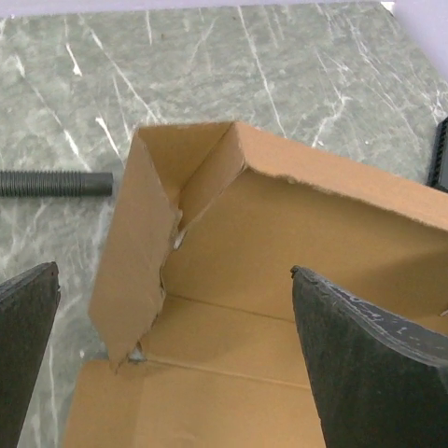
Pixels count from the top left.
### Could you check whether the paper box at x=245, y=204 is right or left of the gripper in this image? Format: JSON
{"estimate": "right"}

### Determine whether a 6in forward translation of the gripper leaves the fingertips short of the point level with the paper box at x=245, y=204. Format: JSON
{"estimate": false}

